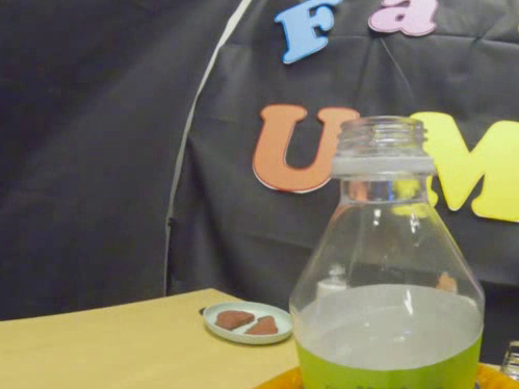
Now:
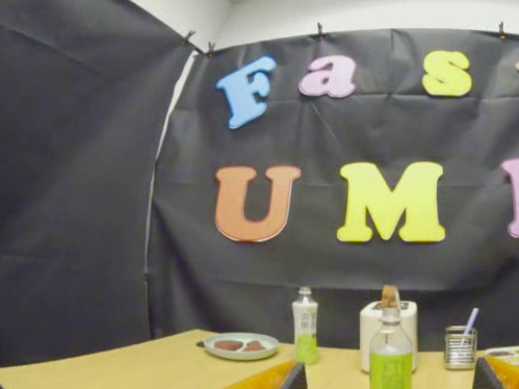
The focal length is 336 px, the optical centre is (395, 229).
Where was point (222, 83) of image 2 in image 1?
[280, 17]
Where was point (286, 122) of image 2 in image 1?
[350, 59]
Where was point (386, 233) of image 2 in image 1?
[455, 202]
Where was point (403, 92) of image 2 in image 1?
[493, 37]
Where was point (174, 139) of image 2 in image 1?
[220, 74]
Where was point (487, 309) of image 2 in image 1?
out of view
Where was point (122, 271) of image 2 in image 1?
[141, 217]
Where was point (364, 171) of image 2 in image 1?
[438, 122]
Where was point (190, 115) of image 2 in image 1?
[242, 50]
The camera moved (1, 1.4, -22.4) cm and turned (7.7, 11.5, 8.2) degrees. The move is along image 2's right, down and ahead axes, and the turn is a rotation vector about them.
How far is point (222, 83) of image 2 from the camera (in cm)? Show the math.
Same point in image 1: (280, 17)
Lens distortion: too large to triangulate
Estimated depth ≈ 119.6 cm
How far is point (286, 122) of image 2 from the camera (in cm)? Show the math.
Same point in image 1: (350, 59)
Lens distortion: too large to triangulate
Estimated depth ≈ 113.6 cm
